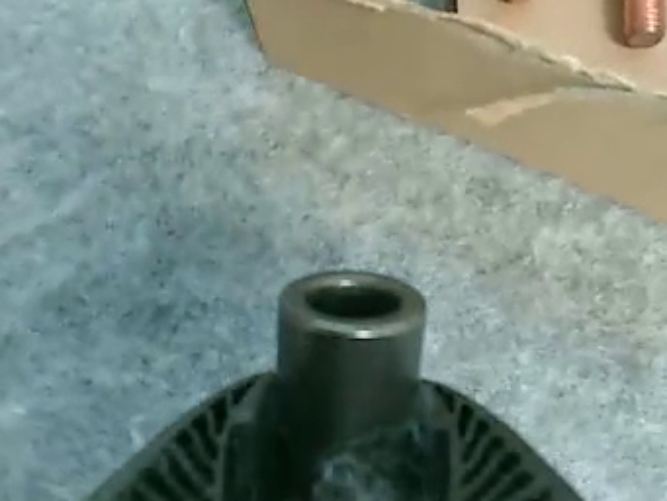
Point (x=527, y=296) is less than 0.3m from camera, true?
Yes

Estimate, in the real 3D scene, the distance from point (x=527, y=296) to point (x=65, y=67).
Estimated: 0.130m.

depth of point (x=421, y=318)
The depth is 0.110m.

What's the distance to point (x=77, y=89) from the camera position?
I'd estimate 0.228m.

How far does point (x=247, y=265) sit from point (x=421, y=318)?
Around 0.103m.

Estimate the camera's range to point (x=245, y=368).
Roughly 0.199m from the viewpoint.

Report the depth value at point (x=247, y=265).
About 0.208m.

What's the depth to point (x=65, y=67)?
0.231m, roughly.

